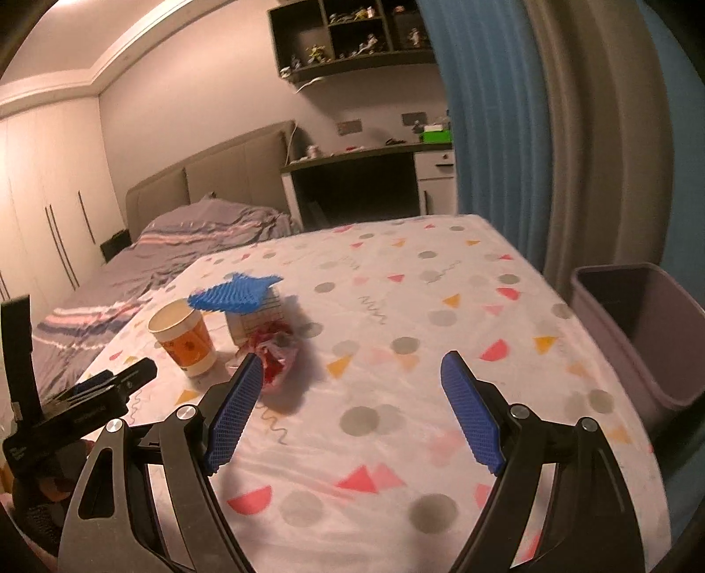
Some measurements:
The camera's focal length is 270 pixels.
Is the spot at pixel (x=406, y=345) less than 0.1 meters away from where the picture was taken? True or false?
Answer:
False.
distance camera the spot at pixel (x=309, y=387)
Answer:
0.25 meters.
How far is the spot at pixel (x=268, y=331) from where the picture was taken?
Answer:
0.28 meters.
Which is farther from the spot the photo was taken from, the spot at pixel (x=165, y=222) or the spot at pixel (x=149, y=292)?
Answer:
The spot at pixel (x=165, y=222).
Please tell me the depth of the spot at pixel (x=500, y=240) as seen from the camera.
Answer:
0.46 meters.
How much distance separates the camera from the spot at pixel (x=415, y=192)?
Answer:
1.43 meters.
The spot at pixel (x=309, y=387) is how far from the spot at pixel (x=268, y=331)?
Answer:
0.08 meters.
